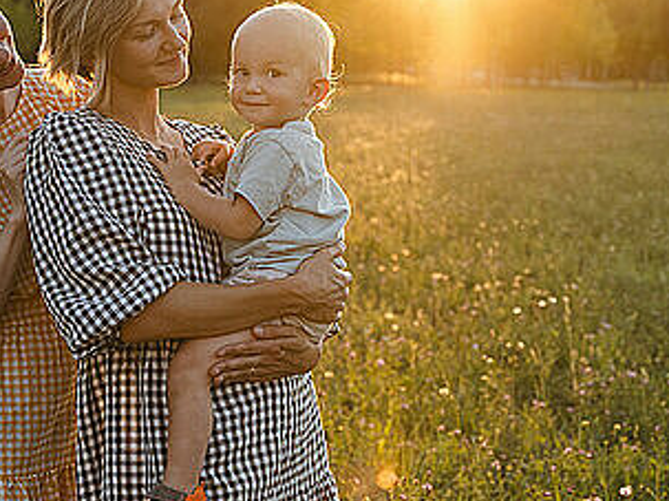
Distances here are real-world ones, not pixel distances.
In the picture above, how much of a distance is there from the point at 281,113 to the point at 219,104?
29.7 meters

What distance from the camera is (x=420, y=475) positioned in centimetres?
504

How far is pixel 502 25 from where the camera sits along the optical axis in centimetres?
7423

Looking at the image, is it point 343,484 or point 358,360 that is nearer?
point 343,484

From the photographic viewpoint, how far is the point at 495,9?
74.5 metres

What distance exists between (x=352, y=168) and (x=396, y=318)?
29.6ft

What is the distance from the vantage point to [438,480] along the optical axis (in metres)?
5.00

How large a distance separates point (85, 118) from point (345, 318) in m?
5.29

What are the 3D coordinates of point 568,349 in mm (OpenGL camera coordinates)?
(1545, -657, -6831)

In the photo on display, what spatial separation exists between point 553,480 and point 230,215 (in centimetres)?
292

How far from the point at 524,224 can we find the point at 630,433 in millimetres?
5947

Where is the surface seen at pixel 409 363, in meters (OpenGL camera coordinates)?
(0.48, -0.71, -6.65)

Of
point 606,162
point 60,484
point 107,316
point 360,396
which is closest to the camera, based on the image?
point 107,316

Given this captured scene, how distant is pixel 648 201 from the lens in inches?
503

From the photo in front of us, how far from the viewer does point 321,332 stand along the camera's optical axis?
2.74 m

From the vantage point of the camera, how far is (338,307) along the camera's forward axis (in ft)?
9.02

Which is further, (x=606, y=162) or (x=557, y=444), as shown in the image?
(x=606, y=162)

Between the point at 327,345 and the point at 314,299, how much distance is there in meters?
4.48

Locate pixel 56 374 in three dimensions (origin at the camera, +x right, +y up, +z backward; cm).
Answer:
(-76, -34, -294)

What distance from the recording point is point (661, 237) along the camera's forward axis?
34.4 feet

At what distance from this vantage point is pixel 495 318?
7.49m

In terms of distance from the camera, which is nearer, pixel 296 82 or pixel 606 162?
pixel 296 82

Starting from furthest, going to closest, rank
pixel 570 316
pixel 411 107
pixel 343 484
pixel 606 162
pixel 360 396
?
pixel 411 107
pixel 606 162
pixel 570 316
pixel 360 396
pixel 343 484
